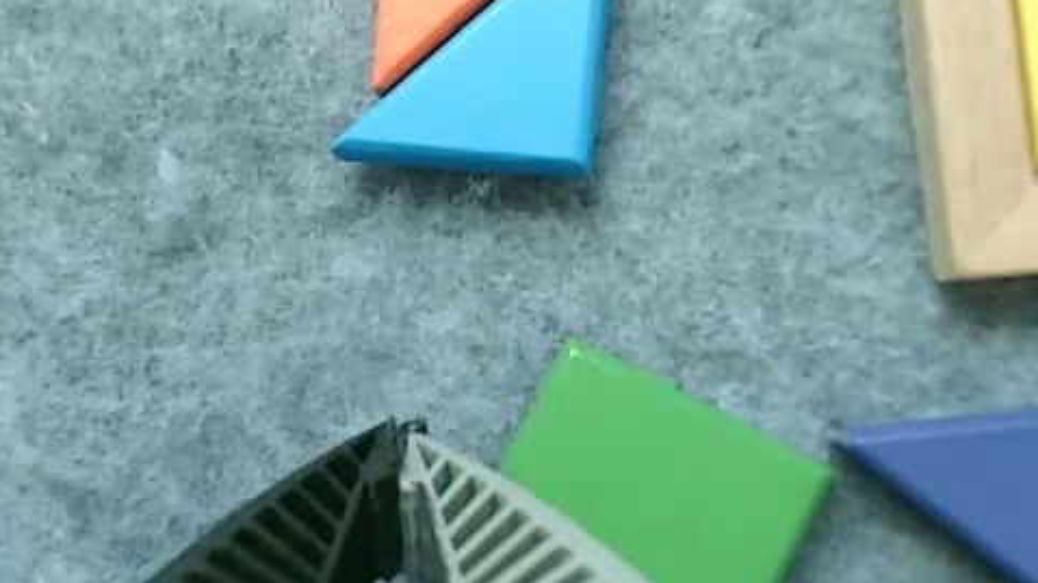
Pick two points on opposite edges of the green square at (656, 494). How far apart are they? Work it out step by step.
Real size: about 3.5 cm
Endpoints: (523, 425), (787, 562)
Size in pixels = sqrt((787 - 523)^2 + (562 - 425)^2) = 297 px
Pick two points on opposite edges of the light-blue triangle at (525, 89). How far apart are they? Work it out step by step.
Real size: about 2.5 cm
Endpoints: (469, 25), (593, 167)
Size in pixels = sqrt((593 - 469)^2 + (167 - 25)^2) = 189 px
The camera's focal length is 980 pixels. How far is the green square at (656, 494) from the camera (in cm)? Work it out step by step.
Distance from the camera = focal length * real size / size in pixels = 980 * 3.5 / 297 = 11.5 cm
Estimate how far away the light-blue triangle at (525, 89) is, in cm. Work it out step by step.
Distance from the camera = focal length * real size / size in pixels = 980 * 2.5 / 189 = 13.0 cm
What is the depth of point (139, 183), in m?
0.142
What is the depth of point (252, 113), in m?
0.140
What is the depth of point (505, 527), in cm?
10.5
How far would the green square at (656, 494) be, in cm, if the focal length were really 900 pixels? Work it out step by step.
Distance from the camera = focal length * real size / size in pixels = 900 * 3.5 / 297 = 10.6 cm
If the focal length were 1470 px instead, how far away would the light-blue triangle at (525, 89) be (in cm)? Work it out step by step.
Distance from the camera = focal length * real size / size in pixels = 1470 * 2.5 / 189 = 19.4 cm
